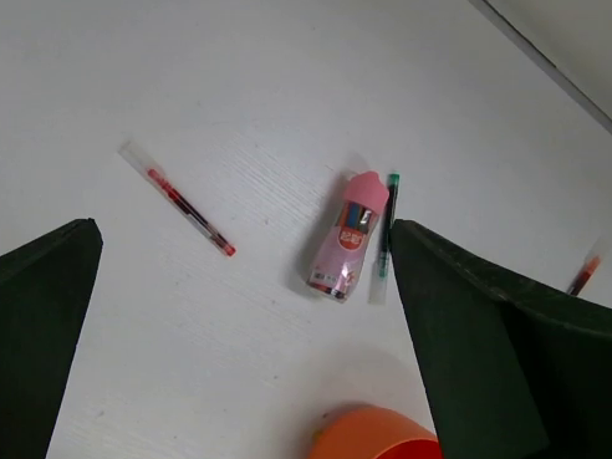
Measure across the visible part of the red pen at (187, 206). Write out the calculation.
True size ≈ 14.3 cm
Opposite edges: (124, 145), (234, 251)
Size in the image = √((234 - 124)² + (251 - 145)²) = 153 px
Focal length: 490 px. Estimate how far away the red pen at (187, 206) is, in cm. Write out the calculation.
Distance = focal length × true size / size in the image = 490 × 14.3 / 153 = 45.8 cm
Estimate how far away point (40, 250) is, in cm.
11.4
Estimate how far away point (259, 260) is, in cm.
48.2
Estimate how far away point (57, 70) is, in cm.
42.9
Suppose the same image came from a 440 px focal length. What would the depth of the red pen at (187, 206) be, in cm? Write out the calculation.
Distance = focal length × true size / size in the image = 440 × 14.3 / 153 = 41.1 cm
